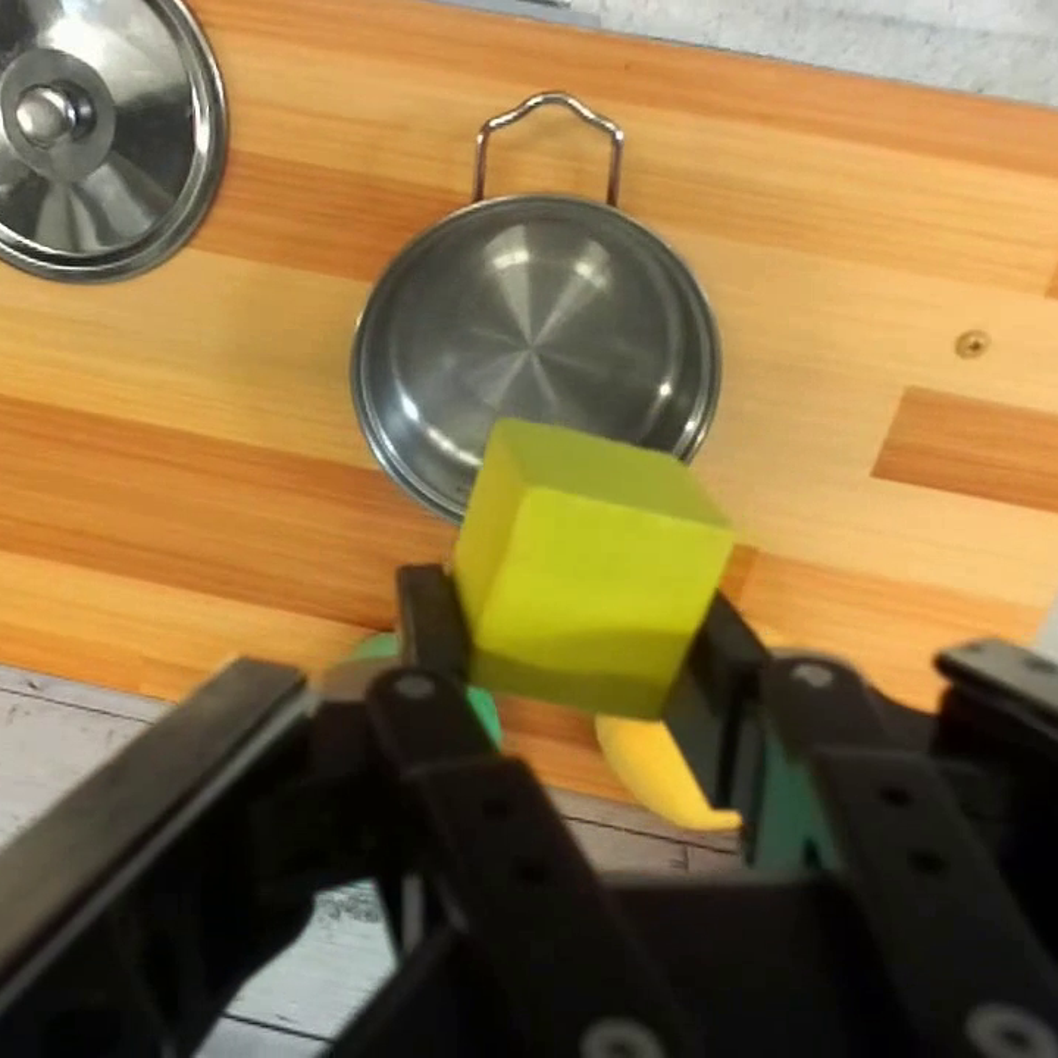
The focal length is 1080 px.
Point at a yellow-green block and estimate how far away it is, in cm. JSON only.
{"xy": [603, 579], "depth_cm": 14.5}
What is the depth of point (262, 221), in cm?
32.3
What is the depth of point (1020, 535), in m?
0.339
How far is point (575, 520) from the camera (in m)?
0.142
